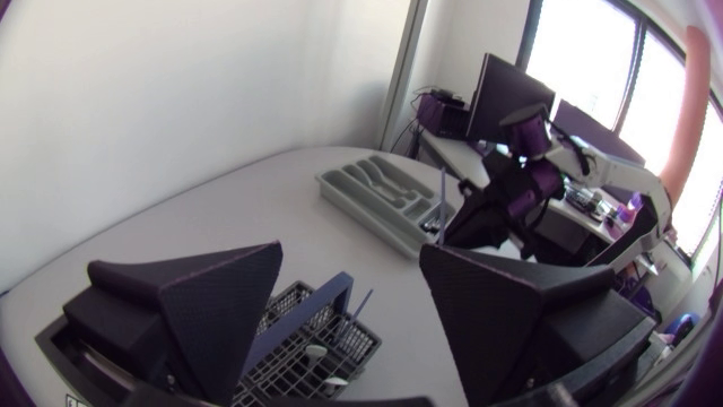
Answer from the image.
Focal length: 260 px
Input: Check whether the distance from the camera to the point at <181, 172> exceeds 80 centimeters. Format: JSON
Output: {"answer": false}
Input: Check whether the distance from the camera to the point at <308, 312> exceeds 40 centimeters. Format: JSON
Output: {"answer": false}
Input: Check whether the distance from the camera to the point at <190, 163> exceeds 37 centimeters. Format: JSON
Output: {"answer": true}
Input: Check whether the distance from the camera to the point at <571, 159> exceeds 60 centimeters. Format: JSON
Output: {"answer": false}
